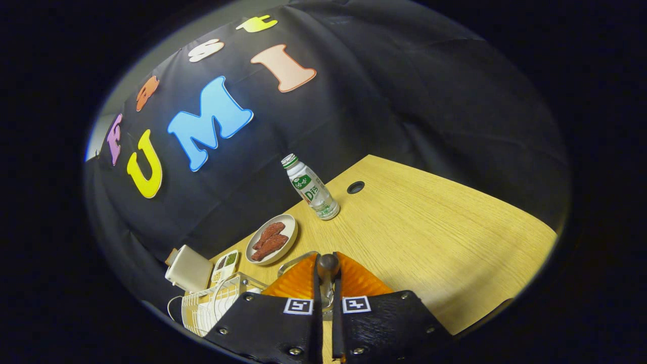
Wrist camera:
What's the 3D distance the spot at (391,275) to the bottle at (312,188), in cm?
24cm
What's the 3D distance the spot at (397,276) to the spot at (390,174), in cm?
30cm
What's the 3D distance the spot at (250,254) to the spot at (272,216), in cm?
23cm
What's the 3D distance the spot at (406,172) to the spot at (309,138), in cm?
35cm
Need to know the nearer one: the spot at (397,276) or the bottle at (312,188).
the spot at (397,276)
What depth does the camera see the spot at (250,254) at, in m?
0.41m
